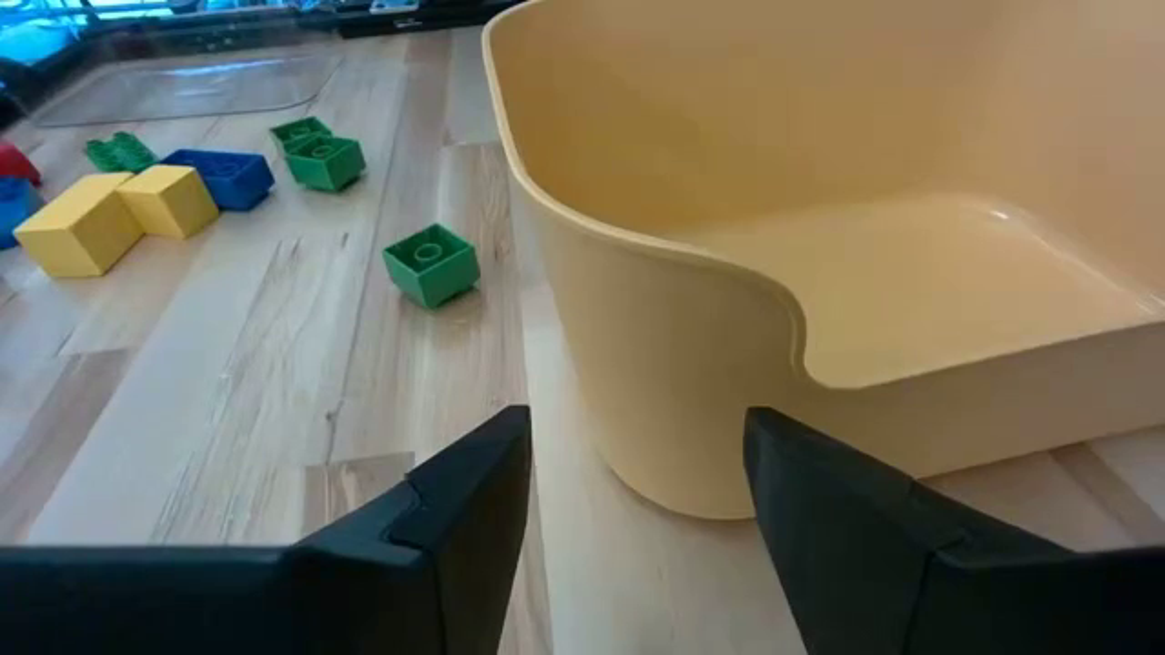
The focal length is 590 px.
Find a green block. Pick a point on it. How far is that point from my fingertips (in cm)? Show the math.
Where the fingertips would meet: pixel (642, 435), depth ~ 11.0 cm
Green block: pixel (430, 261), depth ~ 25.5 cm
Forward = object depth - fingertip depth = 25.5 - 11.0 = 14.5 cm
Right of the fingertips ~ -7.8 cm
Down from the fingertips ~ -5.0 cm
Distance = sqrt(forward**2 + right**2 + down**2) = sqrt(14.5**2 + (-7.8)**2 + (-5.0)**2) = 17.2 cm
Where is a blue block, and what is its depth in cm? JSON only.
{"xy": [232, 171], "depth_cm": 32.6}
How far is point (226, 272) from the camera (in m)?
0.28
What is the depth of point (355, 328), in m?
0.25
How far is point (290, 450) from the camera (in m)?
0.20
